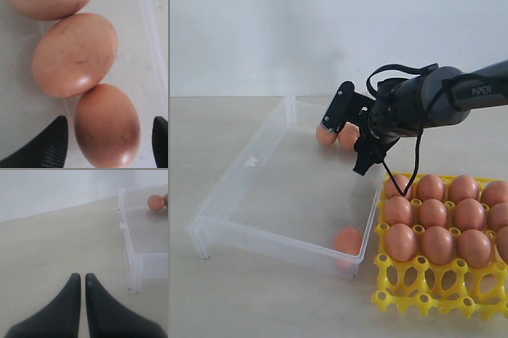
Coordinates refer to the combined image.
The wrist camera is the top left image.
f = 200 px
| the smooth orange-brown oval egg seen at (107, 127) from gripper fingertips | 1.4 centimetres. |
